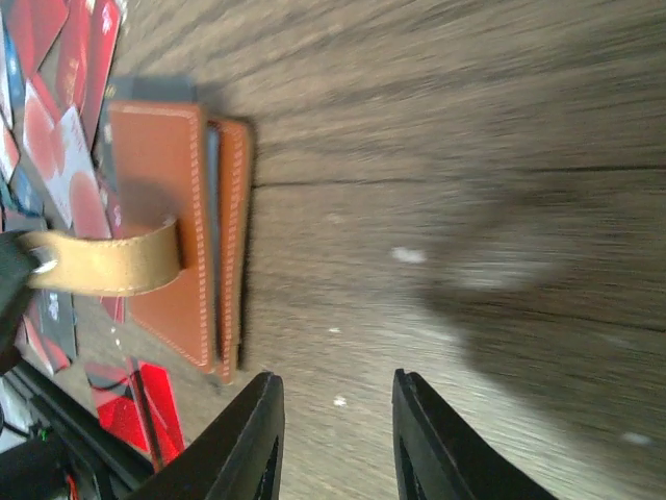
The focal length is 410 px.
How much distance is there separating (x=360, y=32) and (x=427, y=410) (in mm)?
90

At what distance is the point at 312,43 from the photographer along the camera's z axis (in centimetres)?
11.3

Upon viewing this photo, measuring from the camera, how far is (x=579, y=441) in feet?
0.294

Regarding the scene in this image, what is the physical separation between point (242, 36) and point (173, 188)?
0.058 metres

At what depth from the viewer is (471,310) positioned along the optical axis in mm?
100

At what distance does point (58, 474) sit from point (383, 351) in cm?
40.9

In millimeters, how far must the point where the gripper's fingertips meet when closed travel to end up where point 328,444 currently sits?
62

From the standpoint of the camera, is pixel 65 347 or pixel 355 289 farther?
pixel 65 347

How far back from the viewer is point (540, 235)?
0.086 m

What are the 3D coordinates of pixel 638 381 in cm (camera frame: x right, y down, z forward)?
(6.1, 2.6, 8.0)

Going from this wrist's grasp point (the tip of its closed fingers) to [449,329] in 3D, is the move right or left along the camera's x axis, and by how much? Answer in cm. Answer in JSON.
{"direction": "right", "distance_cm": 2.9}

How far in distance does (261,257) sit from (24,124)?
0.253 metres

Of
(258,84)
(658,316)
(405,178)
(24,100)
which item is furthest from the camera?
(24,100)

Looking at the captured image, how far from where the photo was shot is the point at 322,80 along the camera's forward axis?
11.4cm

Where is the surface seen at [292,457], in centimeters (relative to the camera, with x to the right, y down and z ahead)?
(-1.5, 8.3, 16.2)

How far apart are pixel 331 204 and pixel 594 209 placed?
67 mm

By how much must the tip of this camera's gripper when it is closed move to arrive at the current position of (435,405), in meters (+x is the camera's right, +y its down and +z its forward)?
(0.018, -0.006, -0.021)

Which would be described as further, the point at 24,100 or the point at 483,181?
the point at 24,100

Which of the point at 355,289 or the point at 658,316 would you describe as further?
the point at 355,289

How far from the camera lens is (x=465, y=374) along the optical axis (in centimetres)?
10.4

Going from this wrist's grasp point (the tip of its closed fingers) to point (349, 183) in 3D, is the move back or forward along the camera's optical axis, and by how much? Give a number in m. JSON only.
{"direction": "forward", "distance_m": 0.020}

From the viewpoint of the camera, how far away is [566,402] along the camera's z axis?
8.9cm

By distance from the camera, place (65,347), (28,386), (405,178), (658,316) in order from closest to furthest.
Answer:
(658,316) < (405,178) < (65,347) < (28,386)

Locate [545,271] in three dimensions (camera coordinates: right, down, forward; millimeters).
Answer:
(46, 5, 87)

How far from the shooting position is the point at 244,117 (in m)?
0.138

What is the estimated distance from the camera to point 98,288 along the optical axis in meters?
0.144
